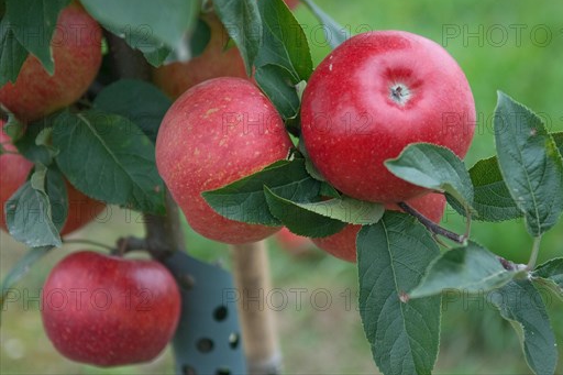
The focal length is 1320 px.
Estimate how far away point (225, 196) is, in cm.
57.7
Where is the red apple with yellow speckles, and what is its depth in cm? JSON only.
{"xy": [218, 151], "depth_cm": 59.7}
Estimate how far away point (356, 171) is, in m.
0.582
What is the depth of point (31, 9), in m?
0.593
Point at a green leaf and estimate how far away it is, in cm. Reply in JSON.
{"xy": [529, 164], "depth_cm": 56.1}
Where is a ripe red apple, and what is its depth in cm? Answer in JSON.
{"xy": [384, 110], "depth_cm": 57.6}
